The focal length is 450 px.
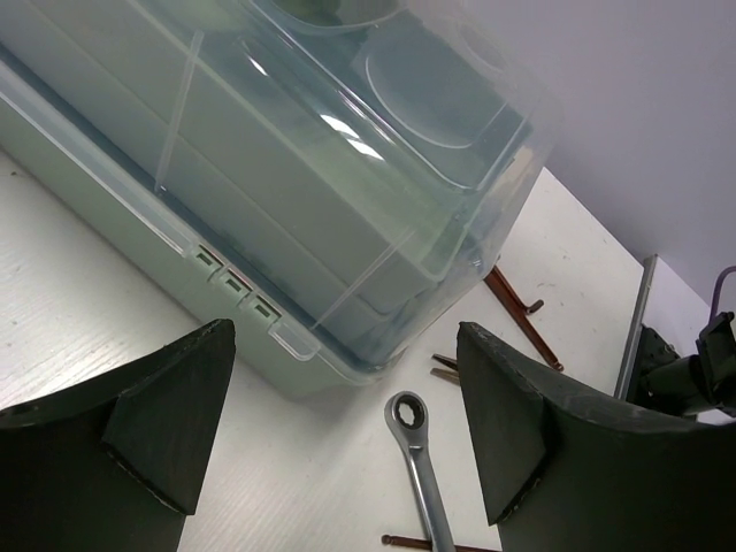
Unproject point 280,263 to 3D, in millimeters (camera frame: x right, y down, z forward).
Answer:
(-40, -8, 229)

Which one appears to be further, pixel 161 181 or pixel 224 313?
pixel 224 313

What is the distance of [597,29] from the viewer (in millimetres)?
614

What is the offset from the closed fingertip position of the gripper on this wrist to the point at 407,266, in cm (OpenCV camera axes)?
(2.6, -2.3, 4.1)

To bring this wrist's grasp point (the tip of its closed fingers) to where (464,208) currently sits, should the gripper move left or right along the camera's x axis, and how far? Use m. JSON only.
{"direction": "right", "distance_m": 0.051}

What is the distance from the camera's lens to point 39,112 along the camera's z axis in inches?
9.38

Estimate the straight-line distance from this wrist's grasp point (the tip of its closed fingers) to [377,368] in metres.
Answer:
0.10

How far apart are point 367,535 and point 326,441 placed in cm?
7.0

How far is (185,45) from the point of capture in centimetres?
17.4

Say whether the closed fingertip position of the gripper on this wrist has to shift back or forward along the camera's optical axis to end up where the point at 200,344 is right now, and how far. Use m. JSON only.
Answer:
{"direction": "back", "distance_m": 0.028}

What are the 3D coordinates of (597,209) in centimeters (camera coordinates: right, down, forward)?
(39.4, -11.7, 74.2)

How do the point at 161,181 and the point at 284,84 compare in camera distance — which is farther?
the point at 161,181

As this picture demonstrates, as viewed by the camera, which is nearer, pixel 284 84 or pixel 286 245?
pixel 284 84

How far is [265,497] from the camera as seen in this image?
29.6 centimetres

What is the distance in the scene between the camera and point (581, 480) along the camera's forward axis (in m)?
0.07

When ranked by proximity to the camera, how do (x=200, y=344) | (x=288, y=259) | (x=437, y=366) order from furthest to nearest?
(x=437, y=366), (x=288, y=259), (x=200, y=344)

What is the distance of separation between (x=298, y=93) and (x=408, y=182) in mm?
57

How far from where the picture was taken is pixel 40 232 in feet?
1.00

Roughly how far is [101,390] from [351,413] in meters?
0.28

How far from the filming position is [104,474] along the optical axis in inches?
3.02

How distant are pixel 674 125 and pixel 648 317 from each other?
27.3 centimetres

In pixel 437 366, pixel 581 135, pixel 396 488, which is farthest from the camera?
pixel 581 135

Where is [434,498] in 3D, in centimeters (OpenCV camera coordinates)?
(5.8, 16.9, 34.8)

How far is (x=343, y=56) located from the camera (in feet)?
0.67

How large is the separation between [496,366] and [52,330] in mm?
285

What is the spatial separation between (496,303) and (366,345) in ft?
0.98

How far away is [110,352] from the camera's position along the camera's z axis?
0.29m
